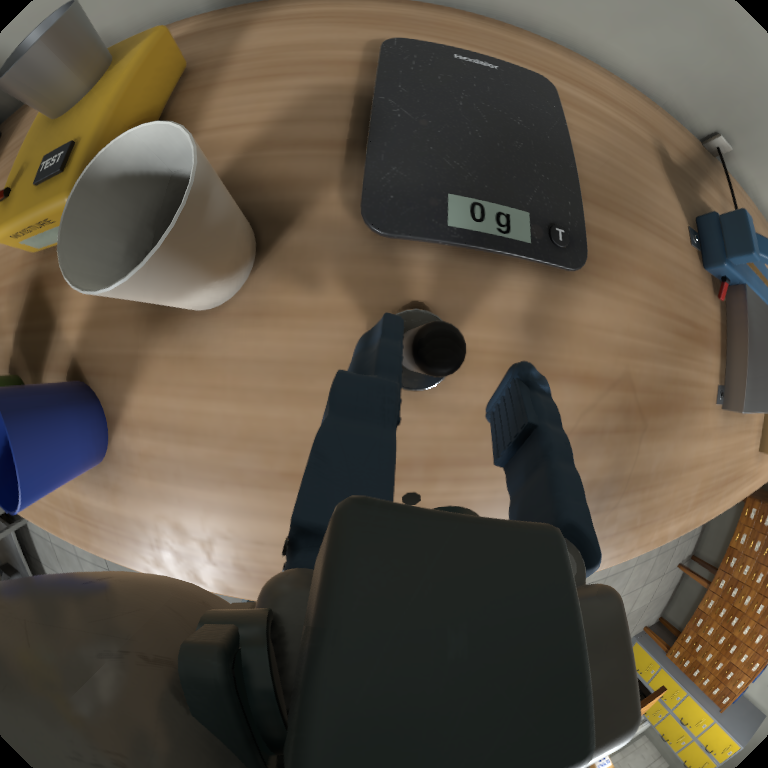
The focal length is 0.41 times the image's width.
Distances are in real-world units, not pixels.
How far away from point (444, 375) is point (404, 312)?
66 millimetres

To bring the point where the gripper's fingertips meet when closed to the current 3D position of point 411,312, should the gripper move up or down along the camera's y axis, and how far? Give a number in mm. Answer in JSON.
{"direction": "up", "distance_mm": 26}

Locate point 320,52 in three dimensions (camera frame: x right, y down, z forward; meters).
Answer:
(-0.058, -0.300, 0.165)

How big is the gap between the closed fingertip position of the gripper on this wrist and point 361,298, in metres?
0.060

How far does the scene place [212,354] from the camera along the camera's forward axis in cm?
18.7

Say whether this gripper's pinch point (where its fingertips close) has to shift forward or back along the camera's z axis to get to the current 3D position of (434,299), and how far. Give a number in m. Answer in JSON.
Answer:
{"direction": "forward", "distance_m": 0.048}

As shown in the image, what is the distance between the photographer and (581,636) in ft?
0.073

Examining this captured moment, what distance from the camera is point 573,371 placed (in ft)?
0.699

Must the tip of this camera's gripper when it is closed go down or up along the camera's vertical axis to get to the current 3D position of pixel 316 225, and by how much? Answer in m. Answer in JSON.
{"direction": "up", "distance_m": 0.086}

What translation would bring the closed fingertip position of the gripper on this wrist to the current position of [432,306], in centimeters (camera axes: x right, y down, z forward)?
(2.6, -3.2, 4.8)

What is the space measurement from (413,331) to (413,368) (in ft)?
0.062

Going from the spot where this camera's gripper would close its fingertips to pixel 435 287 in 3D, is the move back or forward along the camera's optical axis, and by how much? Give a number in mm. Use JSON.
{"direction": "forward", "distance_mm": 47}

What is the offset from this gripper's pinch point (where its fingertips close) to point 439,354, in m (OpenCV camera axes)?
(0.019, 0.005, -0.014)

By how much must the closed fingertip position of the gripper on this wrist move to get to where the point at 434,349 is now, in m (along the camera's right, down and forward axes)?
(0.016, 0.003, -0.015)

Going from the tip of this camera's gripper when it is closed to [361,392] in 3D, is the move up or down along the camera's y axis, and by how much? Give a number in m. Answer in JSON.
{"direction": "down", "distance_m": 0.020}

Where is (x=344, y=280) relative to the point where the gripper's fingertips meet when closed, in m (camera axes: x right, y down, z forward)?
(-0.031, -0.048, 0.041)

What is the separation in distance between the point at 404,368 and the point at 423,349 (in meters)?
0.058

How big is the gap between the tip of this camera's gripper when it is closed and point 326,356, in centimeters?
6.1

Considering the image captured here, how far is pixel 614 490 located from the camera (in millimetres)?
231

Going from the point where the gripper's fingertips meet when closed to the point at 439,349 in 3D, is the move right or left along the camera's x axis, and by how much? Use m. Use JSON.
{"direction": "right", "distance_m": 0.019}
